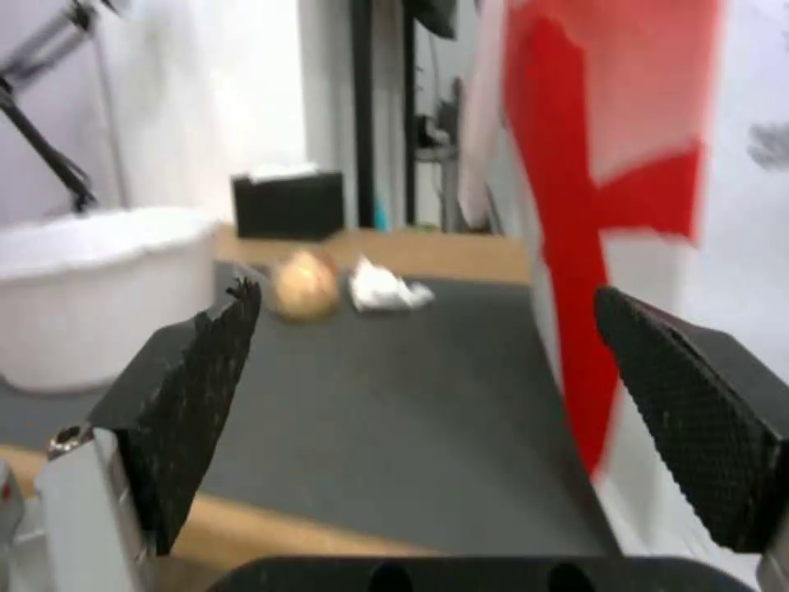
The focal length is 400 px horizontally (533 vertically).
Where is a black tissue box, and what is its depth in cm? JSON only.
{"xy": [302, 206], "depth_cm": 77.9}
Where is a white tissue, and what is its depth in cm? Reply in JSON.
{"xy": [376, 289], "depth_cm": 47.6}
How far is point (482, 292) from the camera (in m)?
0.541
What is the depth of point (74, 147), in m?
1.012
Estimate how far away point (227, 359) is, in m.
0.105
